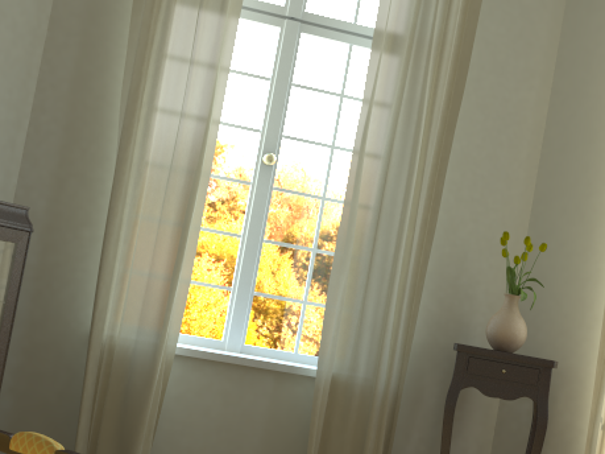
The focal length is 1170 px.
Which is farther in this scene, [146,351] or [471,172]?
[471,172]

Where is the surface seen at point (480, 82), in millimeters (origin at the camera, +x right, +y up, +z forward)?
(966, 783, 6317)

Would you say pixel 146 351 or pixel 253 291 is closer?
pixel 146 351

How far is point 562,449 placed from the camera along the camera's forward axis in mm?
6062

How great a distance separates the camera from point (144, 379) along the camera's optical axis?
18.4 ft

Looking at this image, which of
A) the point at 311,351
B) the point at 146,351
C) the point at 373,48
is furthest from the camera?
the point at 311,351

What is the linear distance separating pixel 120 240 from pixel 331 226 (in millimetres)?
1260

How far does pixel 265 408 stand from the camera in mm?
6011

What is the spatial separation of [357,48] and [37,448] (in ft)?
13.0

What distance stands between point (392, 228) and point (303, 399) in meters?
0.99

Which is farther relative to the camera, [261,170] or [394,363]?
[261,170]

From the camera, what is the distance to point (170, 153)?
5.78m

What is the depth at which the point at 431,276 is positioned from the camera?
6226 millimetres

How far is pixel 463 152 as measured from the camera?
628 cm

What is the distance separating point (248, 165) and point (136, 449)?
166 cm

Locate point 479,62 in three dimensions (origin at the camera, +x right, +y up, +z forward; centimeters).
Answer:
(96, 89, 632)

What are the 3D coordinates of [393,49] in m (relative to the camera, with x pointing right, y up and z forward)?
(0.47, 0.92, 6.04)

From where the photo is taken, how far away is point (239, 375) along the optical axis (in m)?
5.99

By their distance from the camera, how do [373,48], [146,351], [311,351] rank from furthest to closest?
[311,351], [373,48], [146,351]

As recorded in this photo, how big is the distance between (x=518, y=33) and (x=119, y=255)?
248cm

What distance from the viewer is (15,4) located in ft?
18.5

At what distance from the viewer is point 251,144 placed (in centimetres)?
636

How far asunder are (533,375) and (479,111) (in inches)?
58.0
